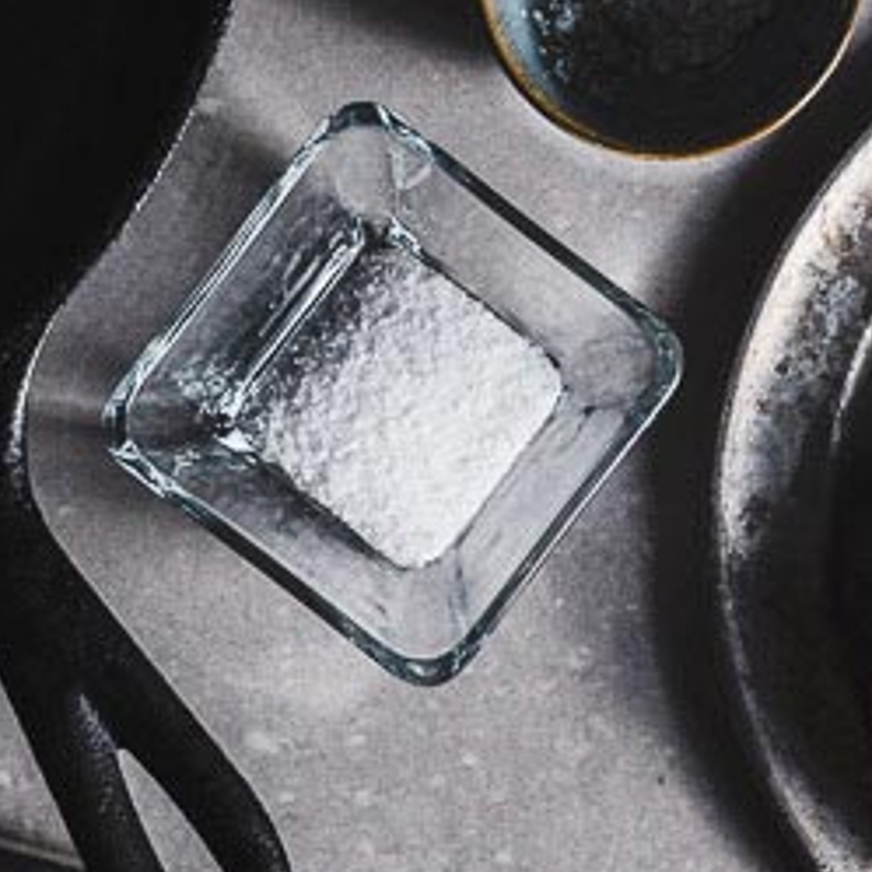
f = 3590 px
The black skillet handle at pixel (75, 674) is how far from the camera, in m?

It's 0.620 metres away.

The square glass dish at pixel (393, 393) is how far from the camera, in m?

Approximately 0.694 metres.

